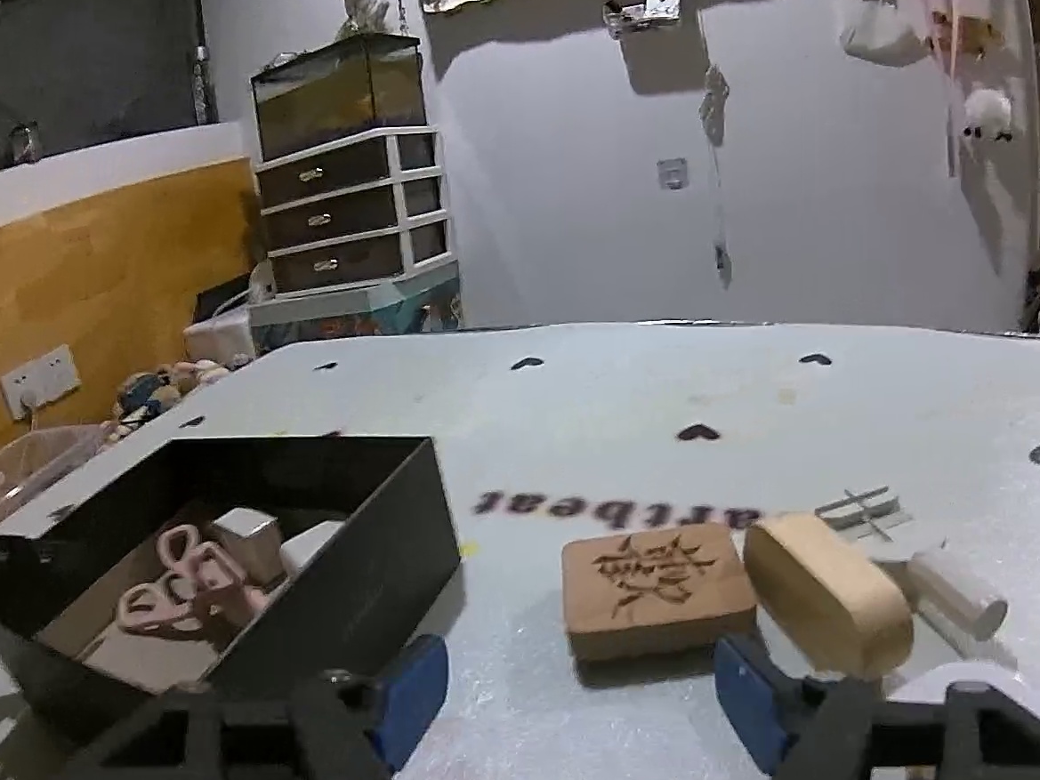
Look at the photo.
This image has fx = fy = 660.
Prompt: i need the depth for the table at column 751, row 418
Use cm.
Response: 43.4 centimeters

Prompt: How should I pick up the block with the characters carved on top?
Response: Grip it gently by two opposite sides and lift it straight up, so you don't knock the rounded piece beside it.

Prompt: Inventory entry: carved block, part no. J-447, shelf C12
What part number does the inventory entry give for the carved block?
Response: The part number given is J-447.

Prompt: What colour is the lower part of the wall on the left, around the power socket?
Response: Yellow-orange

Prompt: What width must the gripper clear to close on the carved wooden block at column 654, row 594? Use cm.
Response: 7.4 centimeters

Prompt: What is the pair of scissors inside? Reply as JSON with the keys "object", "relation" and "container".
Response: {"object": "scissors", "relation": "in", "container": "black box"}

